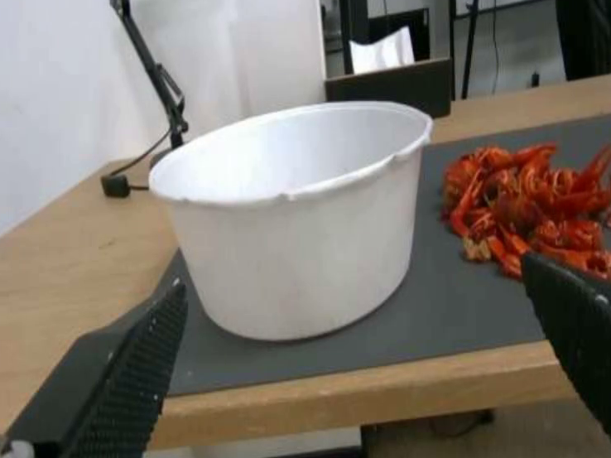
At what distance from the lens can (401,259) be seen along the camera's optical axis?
33.2 cm

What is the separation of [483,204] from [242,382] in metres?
0.271

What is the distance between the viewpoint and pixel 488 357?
263 mm

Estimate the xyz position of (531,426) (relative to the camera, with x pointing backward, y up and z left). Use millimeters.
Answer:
(-1102, -416, -639)

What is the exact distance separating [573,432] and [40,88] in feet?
4.809

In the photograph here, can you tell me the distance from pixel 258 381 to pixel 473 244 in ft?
0.718

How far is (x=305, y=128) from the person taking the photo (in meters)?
0.469

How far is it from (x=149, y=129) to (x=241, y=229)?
71.8 cm

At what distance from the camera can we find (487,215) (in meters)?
0.376

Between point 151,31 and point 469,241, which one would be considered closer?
point 469,241

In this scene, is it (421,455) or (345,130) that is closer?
(345,130)

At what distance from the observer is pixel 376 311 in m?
0.323

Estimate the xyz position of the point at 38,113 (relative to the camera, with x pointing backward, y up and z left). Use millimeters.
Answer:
(-898, 190, 584)

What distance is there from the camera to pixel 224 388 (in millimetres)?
291

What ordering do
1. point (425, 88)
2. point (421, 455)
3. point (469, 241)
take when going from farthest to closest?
point (421, 455) > point (425, 88) > point (469, 241)

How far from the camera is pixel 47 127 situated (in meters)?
0.910

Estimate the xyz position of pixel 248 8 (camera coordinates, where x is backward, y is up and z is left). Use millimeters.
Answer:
(-824, 334, 113)

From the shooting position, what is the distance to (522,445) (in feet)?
3.508

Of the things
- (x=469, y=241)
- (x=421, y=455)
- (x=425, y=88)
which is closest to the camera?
(x=469, y=241)

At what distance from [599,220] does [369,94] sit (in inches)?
18.46

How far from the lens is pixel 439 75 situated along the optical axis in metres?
0.761

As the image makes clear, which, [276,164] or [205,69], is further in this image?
[205,69]

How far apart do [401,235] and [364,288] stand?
0.045 metres
